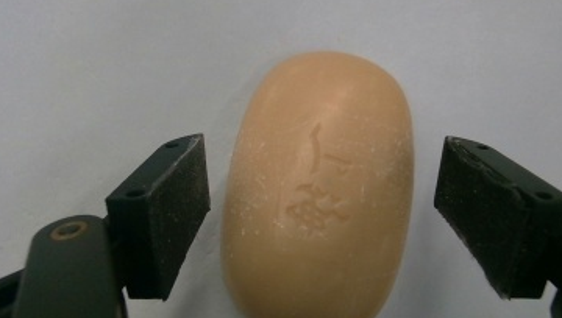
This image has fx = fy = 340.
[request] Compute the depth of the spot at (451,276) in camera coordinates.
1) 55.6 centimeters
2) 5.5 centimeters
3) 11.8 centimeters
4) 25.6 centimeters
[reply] 3
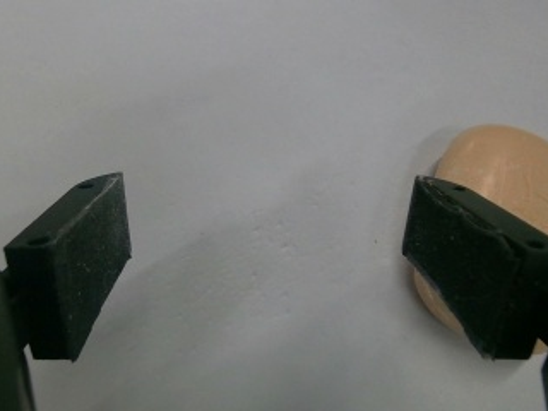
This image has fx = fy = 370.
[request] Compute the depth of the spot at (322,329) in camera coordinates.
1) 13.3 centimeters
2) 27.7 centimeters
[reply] 1
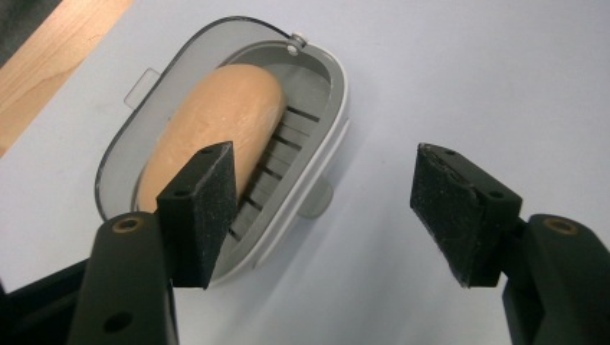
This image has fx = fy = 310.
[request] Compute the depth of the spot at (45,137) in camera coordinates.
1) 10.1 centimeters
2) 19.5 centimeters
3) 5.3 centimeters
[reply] 2
